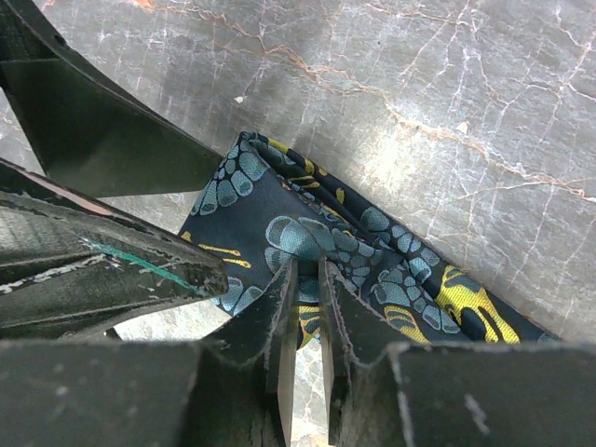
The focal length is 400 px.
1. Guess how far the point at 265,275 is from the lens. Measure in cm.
approximately 14.9 cm
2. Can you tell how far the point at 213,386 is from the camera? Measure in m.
approximately 0.042 m
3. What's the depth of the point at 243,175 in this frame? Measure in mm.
approximately 146 mm
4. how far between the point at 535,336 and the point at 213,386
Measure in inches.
approximately 5.5 in
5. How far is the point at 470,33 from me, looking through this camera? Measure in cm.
approximately 15.1 cm
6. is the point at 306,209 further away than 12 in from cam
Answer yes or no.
no
